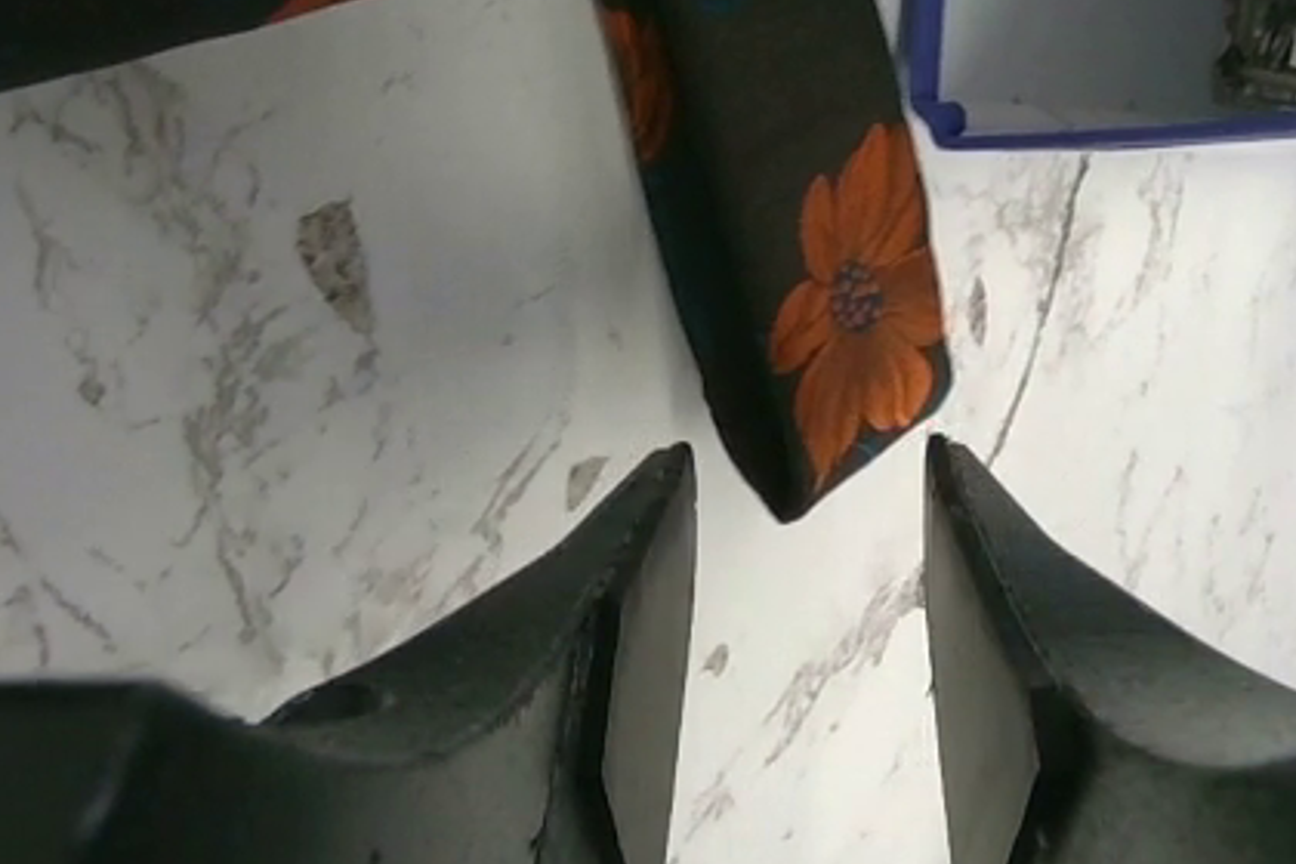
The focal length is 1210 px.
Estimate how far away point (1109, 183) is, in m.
0.26
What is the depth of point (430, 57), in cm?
13.3
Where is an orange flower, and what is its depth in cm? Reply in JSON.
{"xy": [859, 322], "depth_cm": 16.3}
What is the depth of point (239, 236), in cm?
12.2
